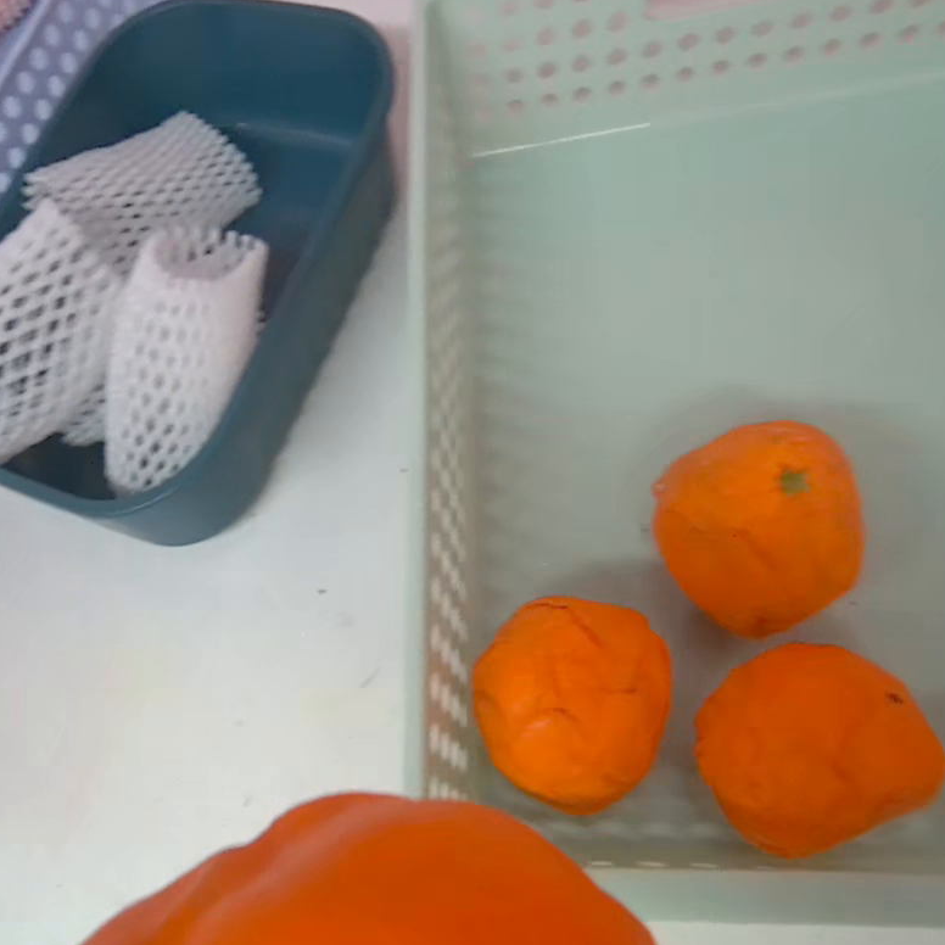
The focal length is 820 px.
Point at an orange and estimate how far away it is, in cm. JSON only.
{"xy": [818, 751], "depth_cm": 23.6}
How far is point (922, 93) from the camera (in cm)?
36.1
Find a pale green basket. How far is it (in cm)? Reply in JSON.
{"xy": [850, 157], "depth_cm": 35.9}
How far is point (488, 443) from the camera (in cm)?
35.0
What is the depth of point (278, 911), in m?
0.067
